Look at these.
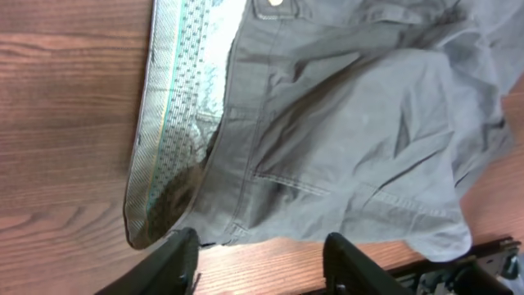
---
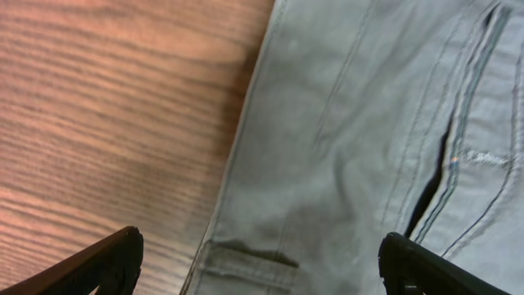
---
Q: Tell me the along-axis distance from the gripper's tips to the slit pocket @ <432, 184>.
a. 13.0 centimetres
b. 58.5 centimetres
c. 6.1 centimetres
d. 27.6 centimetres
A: c. 6.1 centimetres
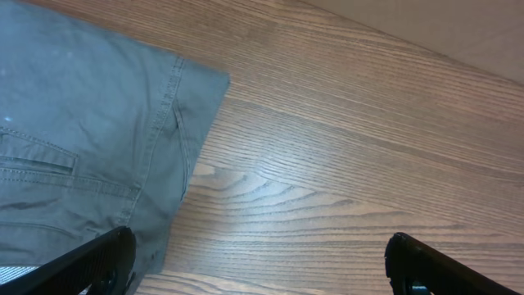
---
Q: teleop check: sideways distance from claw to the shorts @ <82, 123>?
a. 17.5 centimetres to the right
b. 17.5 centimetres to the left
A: b. 17.5 centimetres to the left
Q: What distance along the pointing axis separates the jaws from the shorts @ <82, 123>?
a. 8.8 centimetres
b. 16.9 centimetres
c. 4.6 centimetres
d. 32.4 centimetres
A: b. 16.9 centimetres
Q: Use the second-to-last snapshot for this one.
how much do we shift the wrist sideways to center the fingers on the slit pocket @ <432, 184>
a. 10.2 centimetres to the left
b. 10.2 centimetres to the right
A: b. 10.2 centimetres to the right
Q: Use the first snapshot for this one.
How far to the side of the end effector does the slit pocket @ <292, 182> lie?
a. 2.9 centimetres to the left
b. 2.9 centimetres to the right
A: b. 2.9 centimetres to the right
